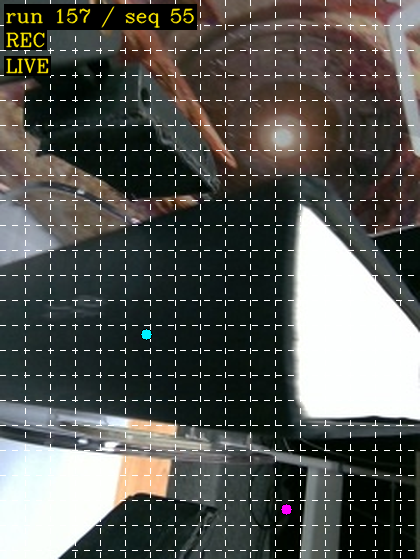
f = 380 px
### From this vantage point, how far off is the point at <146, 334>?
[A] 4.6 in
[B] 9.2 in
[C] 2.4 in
C

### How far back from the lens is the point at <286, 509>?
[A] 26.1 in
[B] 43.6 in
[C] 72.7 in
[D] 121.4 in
C

